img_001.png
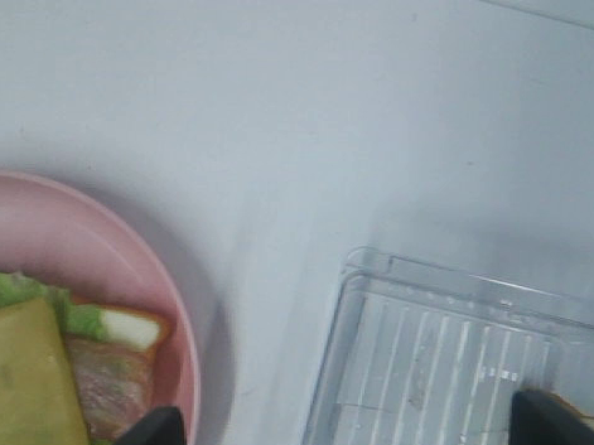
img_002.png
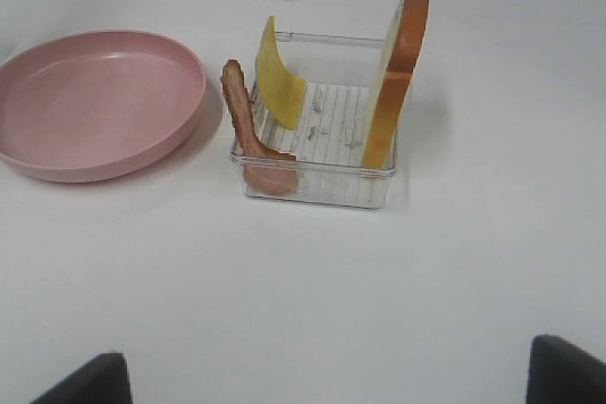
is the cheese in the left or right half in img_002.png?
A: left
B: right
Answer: B
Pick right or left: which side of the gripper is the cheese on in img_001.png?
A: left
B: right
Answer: A
